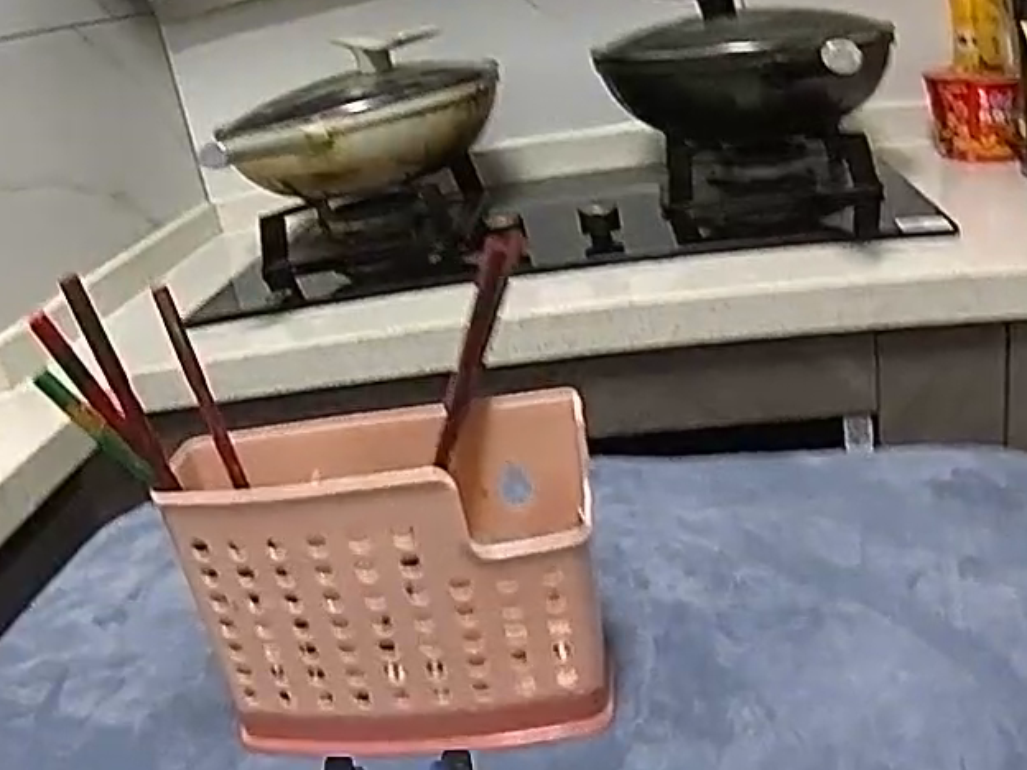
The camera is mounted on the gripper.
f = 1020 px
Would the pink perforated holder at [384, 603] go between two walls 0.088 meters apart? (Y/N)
N
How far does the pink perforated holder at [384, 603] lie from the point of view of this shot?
43.9 centimeters
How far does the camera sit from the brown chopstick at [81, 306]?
39.5 centimeters
